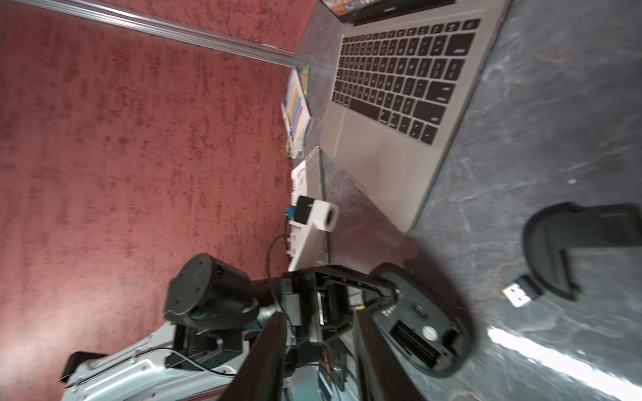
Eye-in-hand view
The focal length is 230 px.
To be level with the open laptop at pixel column 389, row 156, the gripper must still advance 21.4 cm.
The sideways and vertical offset from the gripper's axis to the open laptop at pixel column 389, row 156 is 8.9 cm to the right and 0.2 cm up.
Distance from the fingertips to the small black wireless mouse receiver at pixel column 521, row 295: 16.3 cm.
The left-right offset of the curved black battery cover at pixel column 555, row 250 with respect to the end effector is 14.9 cm to the right.
